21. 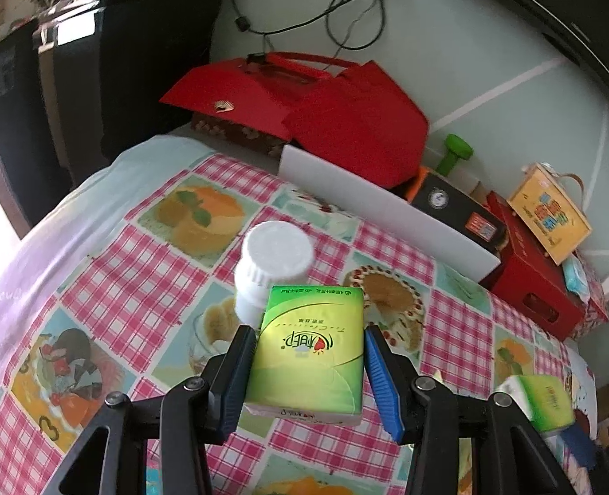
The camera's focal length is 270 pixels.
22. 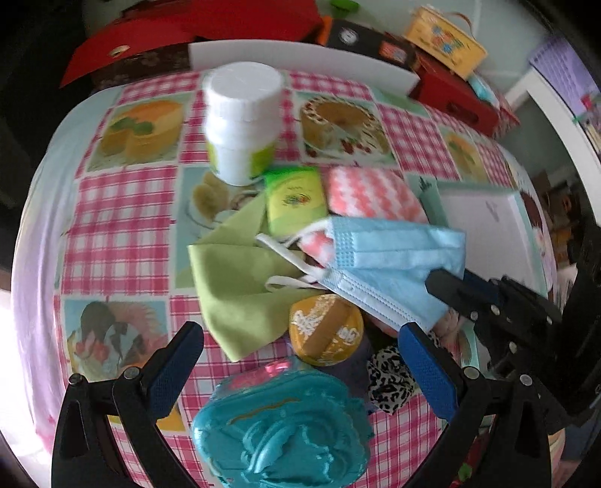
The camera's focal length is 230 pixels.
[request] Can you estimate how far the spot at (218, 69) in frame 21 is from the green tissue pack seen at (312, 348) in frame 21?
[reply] ~61.1cm
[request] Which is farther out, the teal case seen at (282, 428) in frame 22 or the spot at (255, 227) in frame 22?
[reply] the spot at (255, 227) in frame 22
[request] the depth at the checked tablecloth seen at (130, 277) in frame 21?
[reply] ~23.8cm
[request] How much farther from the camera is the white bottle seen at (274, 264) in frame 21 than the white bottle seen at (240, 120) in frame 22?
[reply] 5.9cm
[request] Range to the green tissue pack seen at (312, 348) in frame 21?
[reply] ~10.1cm
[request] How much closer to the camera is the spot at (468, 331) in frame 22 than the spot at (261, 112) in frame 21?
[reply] 25.3cm
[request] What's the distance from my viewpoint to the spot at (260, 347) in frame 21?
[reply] ~10.2cm
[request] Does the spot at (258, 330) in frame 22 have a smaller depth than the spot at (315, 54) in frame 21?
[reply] yes
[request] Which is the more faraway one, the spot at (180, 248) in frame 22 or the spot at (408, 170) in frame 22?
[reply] the spot at (408, 170) in frame 22
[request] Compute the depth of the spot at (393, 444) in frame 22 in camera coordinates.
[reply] ~16.1cm
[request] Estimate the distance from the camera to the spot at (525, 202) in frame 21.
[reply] ~46.7cm
